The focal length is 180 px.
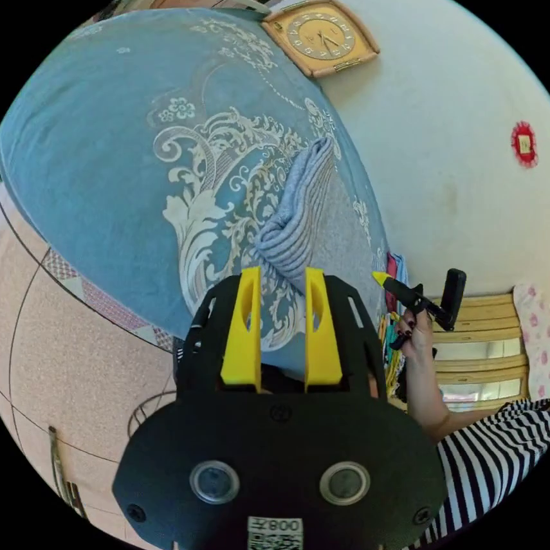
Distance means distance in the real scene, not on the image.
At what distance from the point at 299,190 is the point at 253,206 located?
0.278 feet

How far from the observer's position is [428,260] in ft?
3.301

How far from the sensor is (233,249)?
0.177 meters

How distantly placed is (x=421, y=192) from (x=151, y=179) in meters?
1.072

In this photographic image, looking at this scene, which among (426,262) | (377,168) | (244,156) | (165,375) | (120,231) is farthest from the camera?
(426,262)

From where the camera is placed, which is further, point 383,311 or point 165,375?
point 383,311

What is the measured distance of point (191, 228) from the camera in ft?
0.481

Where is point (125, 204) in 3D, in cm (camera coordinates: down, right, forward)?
(-5.3, -11.5, 10.4)

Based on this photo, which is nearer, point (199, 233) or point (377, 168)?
point (199, 233)

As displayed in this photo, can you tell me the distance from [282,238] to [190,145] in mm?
145

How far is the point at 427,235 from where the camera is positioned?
0.855 meters

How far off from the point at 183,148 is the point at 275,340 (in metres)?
0.237

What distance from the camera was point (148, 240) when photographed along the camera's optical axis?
0.119m

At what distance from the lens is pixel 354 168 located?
0.585 metres

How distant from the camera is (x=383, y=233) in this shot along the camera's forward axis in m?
0.932

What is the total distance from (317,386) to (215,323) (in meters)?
0.053

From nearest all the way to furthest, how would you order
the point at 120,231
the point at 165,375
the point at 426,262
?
the point at 120,231
the point at 165,375
the point at 426,262

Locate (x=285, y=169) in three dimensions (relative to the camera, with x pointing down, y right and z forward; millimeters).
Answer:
(-171, 17, 263)

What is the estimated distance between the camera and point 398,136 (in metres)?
0.522

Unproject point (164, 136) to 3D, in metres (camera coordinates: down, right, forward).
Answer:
(-0.131, -0.106, 0.122)

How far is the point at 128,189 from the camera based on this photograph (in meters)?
0.104

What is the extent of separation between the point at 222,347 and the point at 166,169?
156mm

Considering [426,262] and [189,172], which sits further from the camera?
[426,262]
